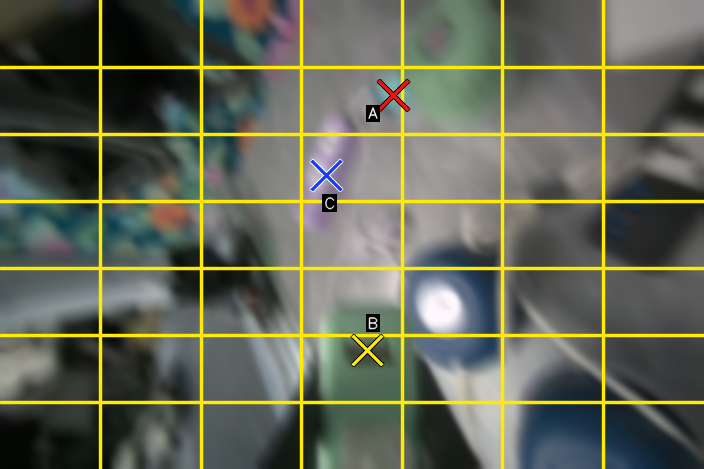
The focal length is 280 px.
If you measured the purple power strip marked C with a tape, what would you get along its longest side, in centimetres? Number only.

16

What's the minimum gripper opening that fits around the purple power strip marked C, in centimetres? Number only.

6

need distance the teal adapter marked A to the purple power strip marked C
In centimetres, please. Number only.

14

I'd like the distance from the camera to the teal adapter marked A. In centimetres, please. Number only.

34

